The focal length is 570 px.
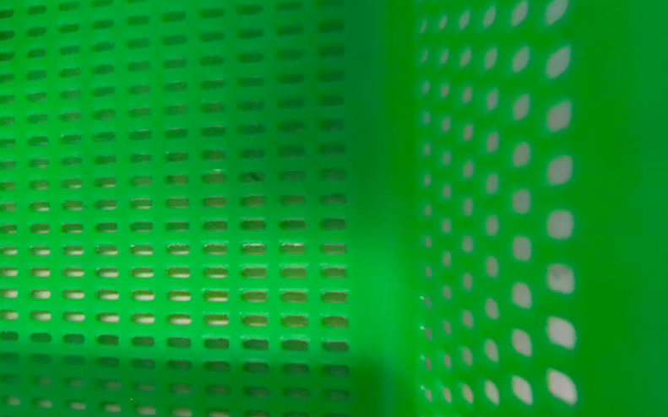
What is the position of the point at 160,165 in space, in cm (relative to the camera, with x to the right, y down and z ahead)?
(-5.5, -1.2, 17.3)

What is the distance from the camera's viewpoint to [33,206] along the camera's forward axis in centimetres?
17.5

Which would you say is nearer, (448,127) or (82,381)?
(448,127)

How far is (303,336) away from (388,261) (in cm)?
3.2

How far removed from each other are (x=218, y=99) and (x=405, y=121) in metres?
0.055

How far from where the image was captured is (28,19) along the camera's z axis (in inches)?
6.86

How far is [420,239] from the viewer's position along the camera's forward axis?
0.167m

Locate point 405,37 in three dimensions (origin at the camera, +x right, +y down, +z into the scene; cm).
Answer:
(1.9, -4.5, 17.0)

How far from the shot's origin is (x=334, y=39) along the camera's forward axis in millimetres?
171

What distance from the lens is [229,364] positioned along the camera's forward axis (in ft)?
0.564

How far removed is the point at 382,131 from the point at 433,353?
0.059m

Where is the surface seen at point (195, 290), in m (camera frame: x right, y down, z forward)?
(-0.043, 0.024, 0.172)

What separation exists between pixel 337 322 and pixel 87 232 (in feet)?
0.275

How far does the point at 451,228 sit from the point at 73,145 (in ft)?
0.385

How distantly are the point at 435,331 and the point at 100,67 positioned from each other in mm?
125

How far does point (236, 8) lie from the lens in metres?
0.172

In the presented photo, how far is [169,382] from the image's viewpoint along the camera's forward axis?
173 mm

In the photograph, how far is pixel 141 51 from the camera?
17.3 cm

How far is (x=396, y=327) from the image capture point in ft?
0.558
